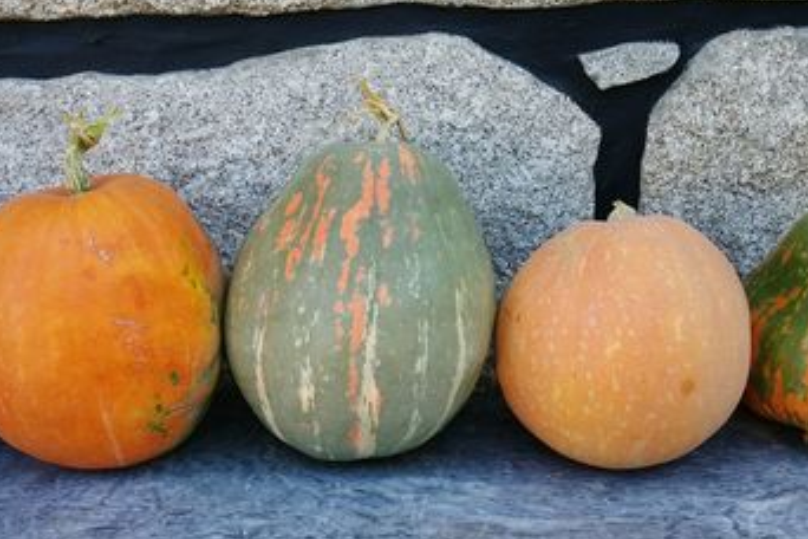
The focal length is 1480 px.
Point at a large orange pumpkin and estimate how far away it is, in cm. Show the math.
Pixel: (90, 320)
Edge pixels: (81, 466), (102, 124)
Span in pixels = √((102 - 81)² + (466 - 124)²) = 343 px
Real span ≈ 25.5 cm
Distance from the camera = focal length × real span / span in pixels = 1480 × 25.5 / 343 = 110.0 cm
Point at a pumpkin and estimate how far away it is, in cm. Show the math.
Pixel: (362, 303)
Edge pixels: (329, 459), (391, 109)
Span in pixels = √((391 - 329)² + (459 - 109)²) = 355 px
Real span ≈ 26.4 cm
Distance from the camera = focal length × real span / span in pixels = 1480 × 26.4 / 355 = 110.1 cm
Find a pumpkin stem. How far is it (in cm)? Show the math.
Pixel: (81, 147)
Edge pixels: (69, 190), (107, 112)
Span in pixels = √((107 - 69)² + (190 - 112)²) = 87 px
Real span ≈ 6.6 cm
Distance from the camera = focal length × real span / span in pixels = 1480 × 6.6 / 87 = 112.3 cm
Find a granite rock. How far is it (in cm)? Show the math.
Pixel: (629, 62)
Edge pixels: (584, 69), (679, 53)
Span in pixels = √((679 - 584)² + (69 - 53)²) = 96 px
Real span ≈ 8.1 cm
Distance from the camera = focal length × real span / span in pixels = 1480 × 8.1 / 96 = 124.9 cm
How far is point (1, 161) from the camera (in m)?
1.283
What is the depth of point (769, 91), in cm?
126.9
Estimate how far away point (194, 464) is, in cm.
117.6
